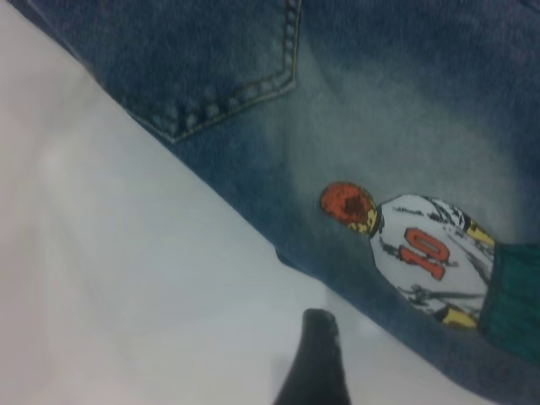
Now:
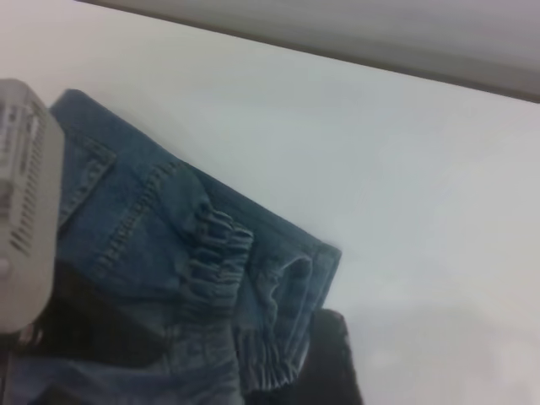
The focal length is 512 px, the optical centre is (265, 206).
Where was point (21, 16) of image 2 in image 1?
out of view
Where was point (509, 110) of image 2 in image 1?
out of view
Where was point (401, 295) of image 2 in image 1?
out of view
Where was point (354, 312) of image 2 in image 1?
out of view
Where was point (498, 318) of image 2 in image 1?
out of view
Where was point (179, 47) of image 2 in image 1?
out of view
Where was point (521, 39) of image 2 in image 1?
out of view
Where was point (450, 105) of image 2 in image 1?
out of view
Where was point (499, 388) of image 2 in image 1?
out of view
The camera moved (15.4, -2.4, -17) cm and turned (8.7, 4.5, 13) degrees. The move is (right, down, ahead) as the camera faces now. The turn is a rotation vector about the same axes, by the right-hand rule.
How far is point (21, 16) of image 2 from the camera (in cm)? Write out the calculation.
Match in image 1: out of view, so can't triangulate
Depth ≈ 53.3 cm
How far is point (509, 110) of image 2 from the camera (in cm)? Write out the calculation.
Match in image 1: out of view, so can't triangulate
Depth ≈ 46.6 cm
